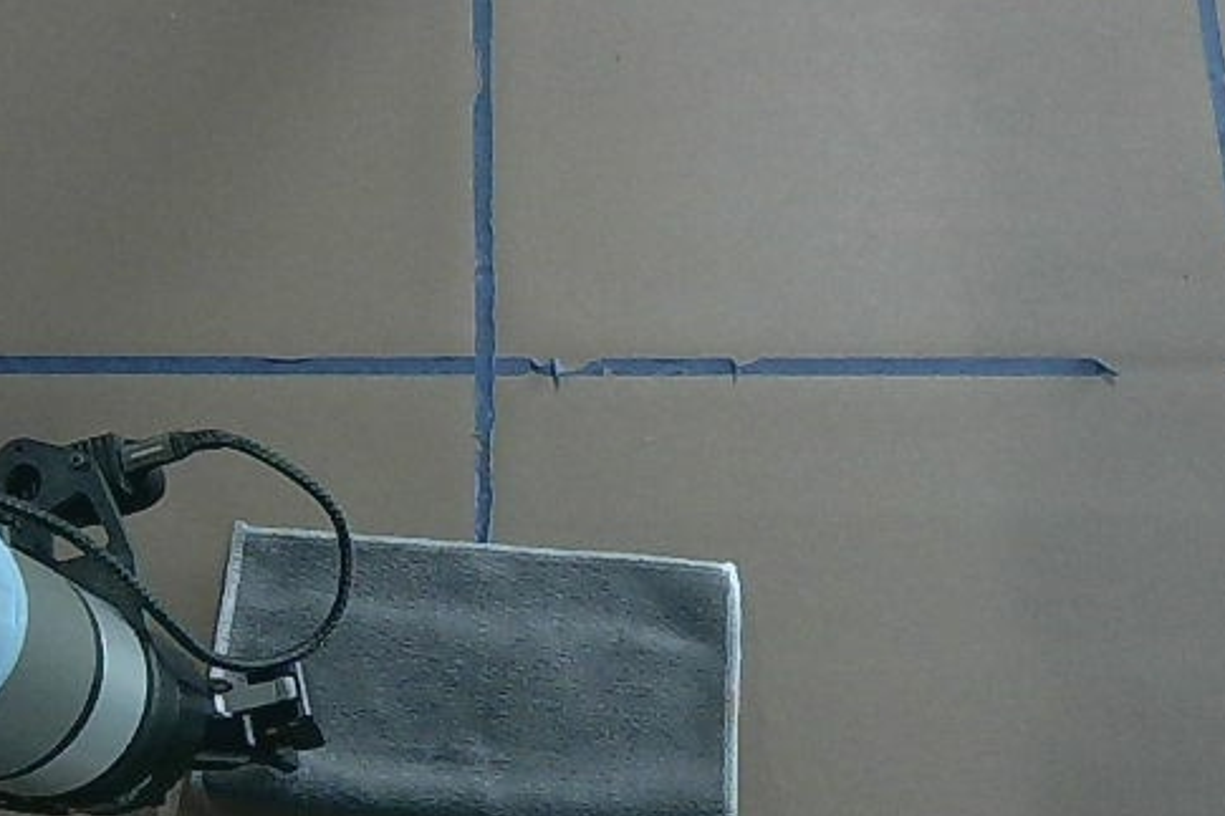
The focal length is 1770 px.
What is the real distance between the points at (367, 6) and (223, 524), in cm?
31.7
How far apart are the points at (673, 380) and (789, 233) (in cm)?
10.8
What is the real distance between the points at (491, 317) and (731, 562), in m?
0.180
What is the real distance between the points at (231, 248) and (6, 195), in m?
0.123
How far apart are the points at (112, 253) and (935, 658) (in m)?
0.469
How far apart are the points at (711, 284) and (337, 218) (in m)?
0.199
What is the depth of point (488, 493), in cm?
87.0
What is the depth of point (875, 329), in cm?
90.5
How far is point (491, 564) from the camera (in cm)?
85.3
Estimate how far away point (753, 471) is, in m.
0.880
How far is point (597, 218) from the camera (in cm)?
93.2
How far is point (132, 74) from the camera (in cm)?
95.9
